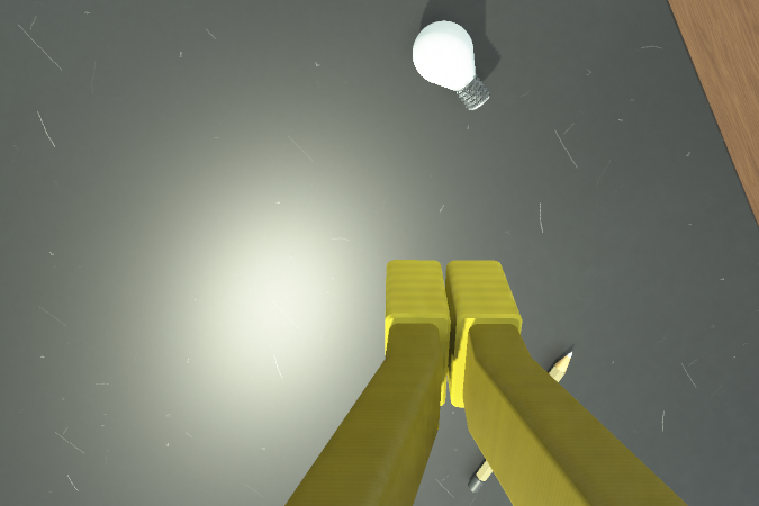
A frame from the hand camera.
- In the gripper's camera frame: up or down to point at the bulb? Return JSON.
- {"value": "up"}
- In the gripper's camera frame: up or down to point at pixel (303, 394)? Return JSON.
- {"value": "down"}
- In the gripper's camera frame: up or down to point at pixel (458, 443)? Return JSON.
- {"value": "down"}
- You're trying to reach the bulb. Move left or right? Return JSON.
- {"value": "right"}
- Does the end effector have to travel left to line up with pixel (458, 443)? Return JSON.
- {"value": false}
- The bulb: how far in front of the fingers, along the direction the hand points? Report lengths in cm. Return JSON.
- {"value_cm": 16.1}
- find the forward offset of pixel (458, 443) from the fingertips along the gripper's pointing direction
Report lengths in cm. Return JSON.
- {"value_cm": 18.8}
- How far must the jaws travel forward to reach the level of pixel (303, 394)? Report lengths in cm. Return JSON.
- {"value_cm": 18.6}
